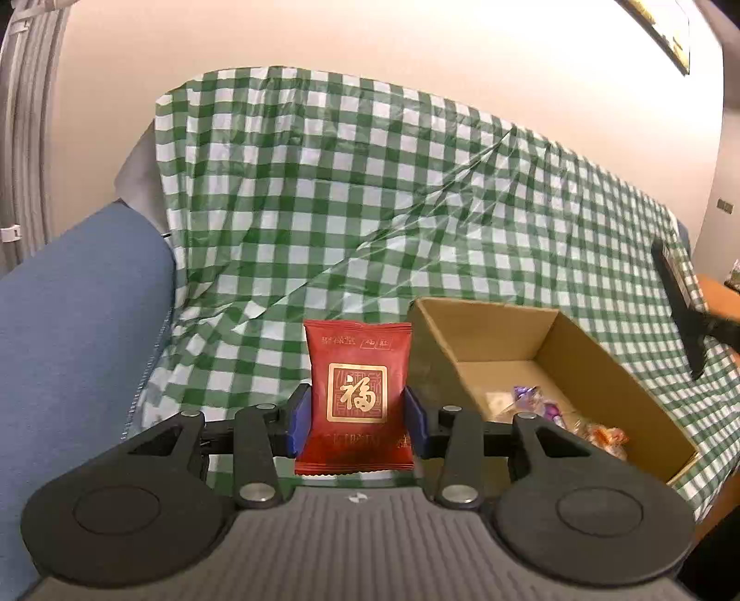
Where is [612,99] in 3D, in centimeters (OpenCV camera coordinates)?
(87.6, -73.6, 78.5)

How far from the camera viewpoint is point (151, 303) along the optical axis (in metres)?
0.360

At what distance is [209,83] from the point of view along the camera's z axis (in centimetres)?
46.9

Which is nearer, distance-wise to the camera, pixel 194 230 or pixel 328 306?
pixel 194 230

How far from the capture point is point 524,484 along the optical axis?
61 millimetres

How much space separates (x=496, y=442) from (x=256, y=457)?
0.066 metres

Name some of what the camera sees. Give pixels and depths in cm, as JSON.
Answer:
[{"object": "open cardboard box", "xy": [490, 324], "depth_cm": 47.9}, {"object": "red snack packet", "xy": [357, 398], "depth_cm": 14.0}, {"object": "green checked cloth", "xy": [370, 185], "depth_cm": 60.0}]

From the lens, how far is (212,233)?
0.484m

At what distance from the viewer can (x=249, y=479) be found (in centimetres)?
6.3

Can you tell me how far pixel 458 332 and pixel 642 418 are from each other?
0.301 metres

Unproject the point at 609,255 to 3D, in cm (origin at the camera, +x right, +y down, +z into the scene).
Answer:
(67.4, -14.8, 74.8)

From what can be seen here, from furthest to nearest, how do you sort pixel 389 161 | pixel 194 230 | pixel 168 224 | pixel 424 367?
1. pixel 389 161
2. pixel 194 230
3. pixel 168 224
4. pixel 424 367

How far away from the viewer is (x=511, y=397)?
39.3 cm

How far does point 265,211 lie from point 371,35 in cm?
50.2

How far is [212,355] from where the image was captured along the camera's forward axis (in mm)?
430

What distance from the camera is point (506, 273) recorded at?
0.649 metres

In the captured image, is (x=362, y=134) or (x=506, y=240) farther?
(x=506, y=240)

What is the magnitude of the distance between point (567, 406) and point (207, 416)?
0.503m
